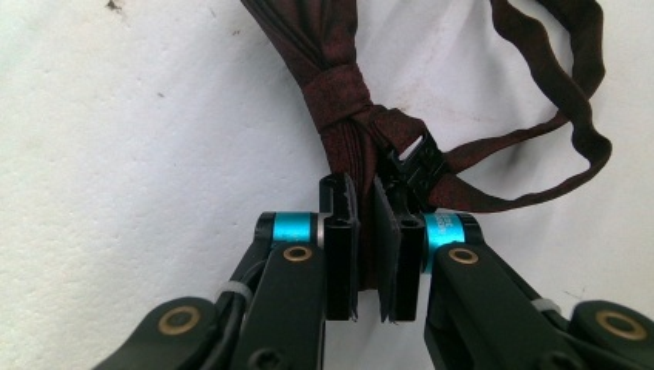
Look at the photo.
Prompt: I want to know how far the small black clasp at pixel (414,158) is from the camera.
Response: 0.091 metres

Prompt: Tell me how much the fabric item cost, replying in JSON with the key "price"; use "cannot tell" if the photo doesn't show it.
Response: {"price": "cannot tell"}

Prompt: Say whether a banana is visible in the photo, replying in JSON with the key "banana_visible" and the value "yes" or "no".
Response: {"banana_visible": "no"}

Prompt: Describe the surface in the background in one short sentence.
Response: It is a plain white surface with a few small dark specks.

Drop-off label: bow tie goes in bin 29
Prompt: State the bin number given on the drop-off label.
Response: Bin 29

